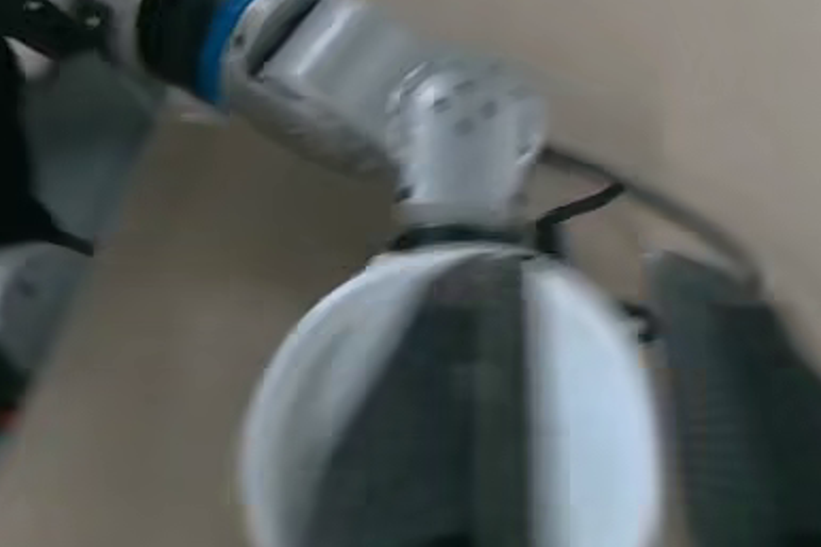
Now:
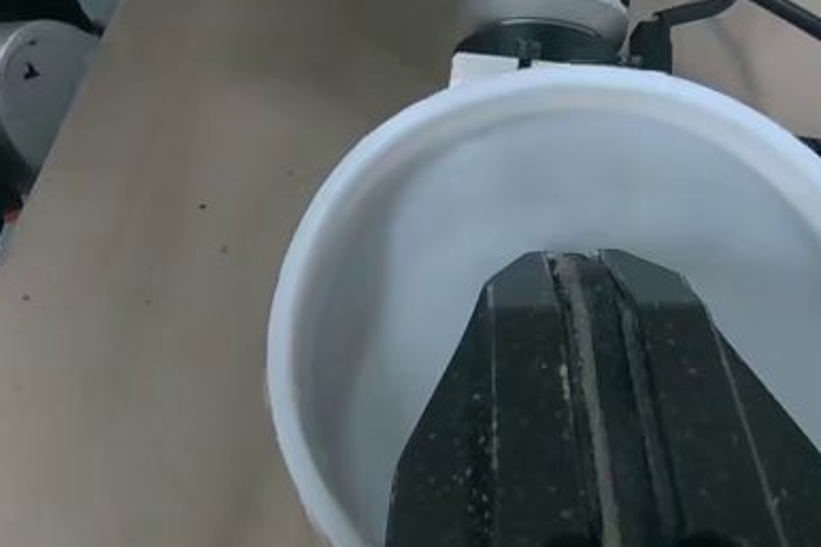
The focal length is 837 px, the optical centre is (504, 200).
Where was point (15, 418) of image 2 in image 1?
out of view
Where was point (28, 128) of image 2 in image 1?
[18, 338]
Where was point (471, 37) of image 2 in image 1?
[395, 238]
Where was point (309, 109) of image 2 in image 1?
[273, 304]
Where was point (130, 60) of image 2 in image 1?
[124, 272]
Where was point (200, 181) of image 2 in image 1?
[182, 370]
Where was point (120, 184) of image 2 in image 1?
[114, 376]
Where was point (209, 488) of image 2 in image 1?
out of view
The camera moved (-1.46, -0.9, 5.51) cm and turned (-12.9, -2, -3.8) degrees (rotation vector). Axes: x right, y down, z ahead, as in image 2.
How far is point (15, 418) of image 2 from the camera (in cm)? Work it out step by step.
Match in image 1: out of view, so can't triangulate
Depth ≈ 21.1 cm
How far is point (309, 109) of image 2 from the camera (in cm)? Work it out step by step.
Match in image 1: (273, 304)
Lens distortion: small
With the camera's turn undone = (273, 304) rotated by (12.9, 2, 3.8) degrees = (304, 100)
Shift in y = 100 − 109 = -9 px, too small to triangulate
Depth ≈ 25.5 cm
